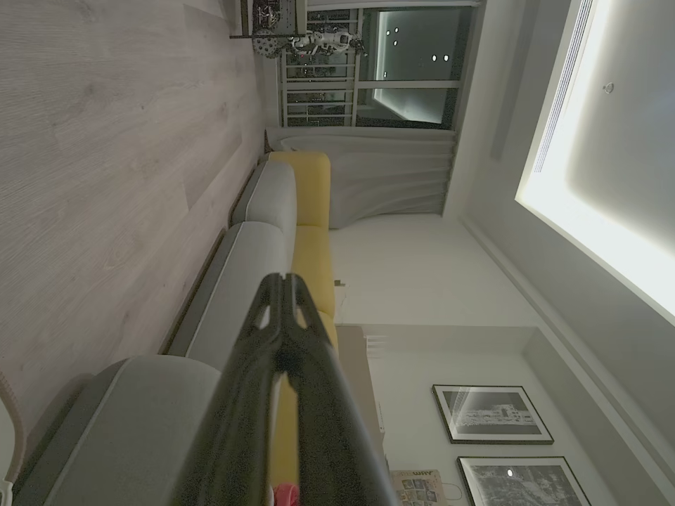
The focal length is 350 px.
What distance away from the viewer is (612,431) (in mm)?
2087

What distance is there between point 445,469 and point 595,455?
36.05 inches

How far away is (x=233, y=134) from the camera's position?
2.054 meters

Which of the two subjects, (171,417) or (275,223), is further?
(275,223)

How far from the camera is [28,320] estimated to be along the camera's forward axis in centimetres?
53.6

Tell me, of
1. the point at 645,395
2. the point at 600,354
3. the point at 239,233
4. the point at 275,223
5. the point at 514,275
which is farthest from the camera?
the point at 514,275

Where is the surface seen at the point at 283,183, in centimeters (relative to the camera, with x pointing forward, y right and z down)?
(237.5, -38.6, -48.8)

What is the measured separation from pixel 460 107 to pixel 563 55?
1.003 metres

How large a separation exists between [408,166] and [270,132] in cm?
151.4

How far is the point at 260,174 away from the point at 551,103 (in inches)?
96.82

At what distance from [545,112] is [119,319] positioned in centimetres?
343.8

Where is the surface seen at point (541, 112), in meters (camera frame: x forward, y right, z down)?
(3.050, 1.709, -1.186)

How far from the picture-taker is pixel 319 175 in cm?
296.4

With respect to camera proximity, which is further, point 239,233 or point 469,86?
point 469,86

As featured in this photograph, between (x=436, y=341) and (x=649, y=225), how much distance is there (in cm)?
155.4

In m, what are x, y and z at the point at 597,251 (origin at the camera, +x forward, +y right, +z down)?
(2.556, 1.774, -0.010)

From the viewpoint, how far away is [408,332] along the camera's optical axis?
2625 mm

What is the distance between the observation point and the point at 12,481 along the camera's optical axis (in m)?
0.338

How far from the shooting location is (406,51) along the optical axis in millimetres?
3549

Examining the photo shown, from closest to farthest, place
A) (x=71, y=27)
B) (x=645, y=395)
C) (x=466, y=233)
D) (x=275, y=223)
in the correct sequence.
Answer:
(x=71, y=27) → (x=275, y=223) → (x=645, y=395) → (x=466, y=233)

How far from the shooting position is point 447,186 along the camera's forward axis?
3982mm

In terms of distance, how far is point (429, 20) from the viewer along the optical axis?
3432 mm

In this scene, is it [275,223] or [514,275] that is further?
[514,275]
